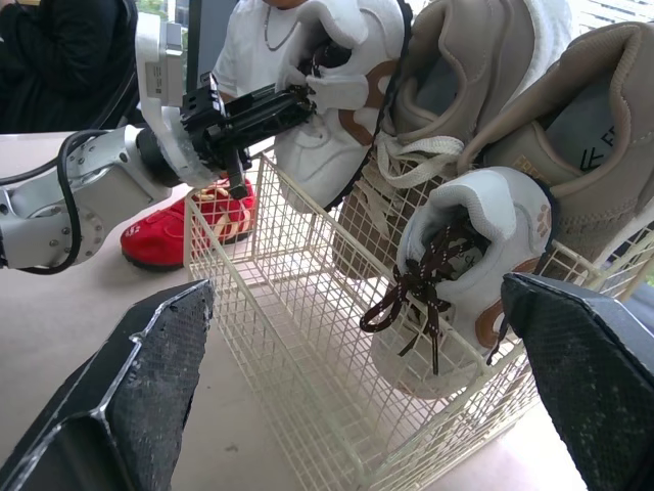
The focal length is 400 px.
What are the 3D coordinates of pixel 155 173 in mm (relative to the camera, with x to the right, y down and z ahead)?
(-120, -52, 283)

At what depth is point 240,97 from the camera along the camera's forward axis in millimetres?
286

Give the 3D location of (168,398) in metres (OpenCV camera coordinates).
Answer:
(-0.029, 0.028, 0.074)

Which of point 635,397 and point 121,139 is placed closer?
point 635,397

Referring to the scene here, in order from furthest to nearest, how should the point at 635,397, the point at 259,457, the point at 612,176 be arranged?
the point at 259,457 → the point at 612,176 → the point at 635,397

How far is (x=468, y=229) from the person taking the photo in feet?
0.627

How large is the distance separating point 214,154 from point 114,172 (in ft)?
0.216

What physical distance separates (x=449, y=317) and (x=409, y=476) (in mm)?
108

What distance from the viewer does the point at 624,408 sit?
0.063 m

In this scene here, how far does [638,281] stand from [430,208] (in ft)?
0.467

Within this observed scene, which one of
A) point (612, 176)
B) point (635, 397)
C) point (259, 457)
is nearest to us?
point (635, 397)

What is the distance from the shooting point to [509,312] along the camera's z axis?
10.1cm

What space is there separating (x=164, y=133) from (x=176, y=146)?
12mm

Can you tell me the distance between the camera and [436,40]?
0.833ft

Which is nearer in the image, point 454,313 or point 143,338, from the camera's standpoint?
point 143,338

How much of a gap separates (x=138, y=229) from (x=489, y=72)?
0.329 metres

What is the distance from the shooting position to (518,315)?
97mm

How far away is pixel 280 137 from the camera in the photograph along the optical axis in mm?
305

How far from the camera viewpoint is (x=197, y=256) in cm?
37.2

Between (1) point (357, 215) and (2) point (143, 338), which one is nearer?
(2) point (143, 338)

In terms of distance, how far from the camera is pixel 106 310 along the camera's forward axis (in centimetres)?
34.5

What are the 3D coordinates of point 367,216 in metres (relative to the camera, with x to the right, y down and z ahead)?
(0.034, -0.025, 0.336)

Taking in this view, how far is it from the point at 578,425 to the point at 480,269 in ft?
0.397
